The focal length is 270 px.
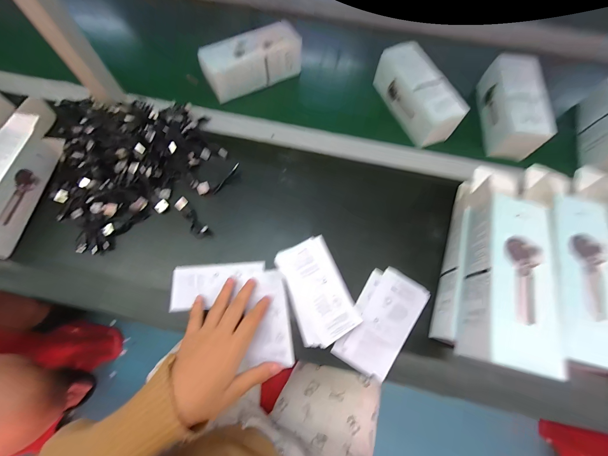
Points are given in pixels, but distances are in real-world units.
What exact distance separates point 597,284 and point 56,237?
2.076 ft

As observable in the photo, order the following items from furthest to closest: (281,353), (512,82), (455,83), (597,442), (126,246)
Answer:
(597,442) → (455,83) → (512,82) → (126,246) → (281,353)

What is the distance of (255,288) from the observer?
35.5 cm

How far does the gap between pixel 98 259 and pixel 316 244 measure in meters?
0.300

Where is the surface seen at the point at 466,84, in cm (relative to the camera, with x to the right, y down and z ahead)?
(37.3, -32.8, 60.7)

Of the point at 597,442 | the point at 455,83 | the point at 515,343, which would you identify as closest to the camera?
the point at 515,343

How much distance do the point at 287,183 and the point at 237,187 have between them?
0.076 metres

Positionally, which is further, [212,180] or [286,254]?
[212,180]

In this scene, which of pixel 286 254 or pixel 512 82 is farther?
pixel 512 82

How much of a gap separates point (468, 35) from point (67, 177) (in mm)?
786

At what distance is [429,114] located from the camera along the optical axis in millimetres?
399

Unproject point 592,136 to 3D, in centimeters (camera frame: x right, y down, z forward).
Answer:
(47.2, -14.9, 43.3)

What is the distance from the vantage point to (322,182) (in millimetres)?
416

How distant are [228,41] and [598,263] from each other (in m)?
0.560

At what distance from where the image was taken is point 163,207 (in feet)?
1.252

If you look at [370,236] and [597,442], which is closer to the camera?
[370,236]

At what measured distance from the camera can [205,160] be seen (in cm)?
41.5

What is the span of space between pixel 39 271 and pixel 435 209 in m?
0.569

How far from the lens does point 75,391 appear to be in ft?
2.544

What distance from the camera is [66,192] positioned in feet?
1.276

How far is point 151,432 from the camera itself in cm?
23.3

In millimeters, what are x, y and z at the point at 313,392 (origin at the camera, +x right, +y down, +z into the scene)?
(17, 287, 463)

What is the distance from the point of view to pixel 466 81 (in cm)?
60.3
